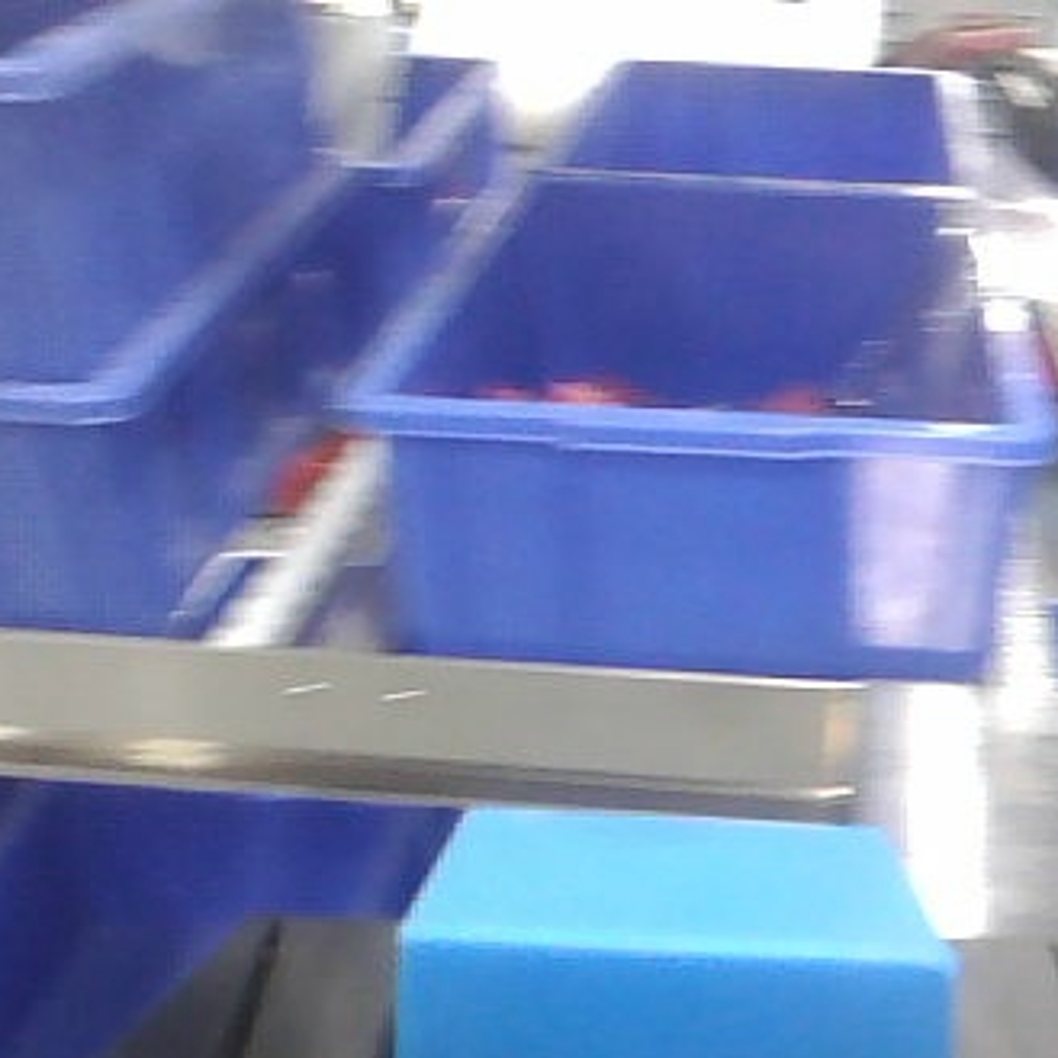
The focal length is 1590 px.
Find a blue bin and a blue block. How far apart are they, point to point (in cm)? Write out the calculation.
Blue bin: at (709, 532), depth: about 82.4 cm
Blue block: at (673, 1027), depth: about 9.6 cm
Offset across the image: about 11.4 cm
Depth offset = 82.4 - 9.6 = 72.8 cm
Straight-line distance = sqrt(offset across the image^2 + depth offset^2) = sqrt(11.4^2 + 72.8^2) = 73.7 cm
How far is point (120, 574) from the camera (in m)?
0.875
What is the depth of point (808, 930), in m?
0.097
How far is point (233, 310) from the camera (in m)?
0.971
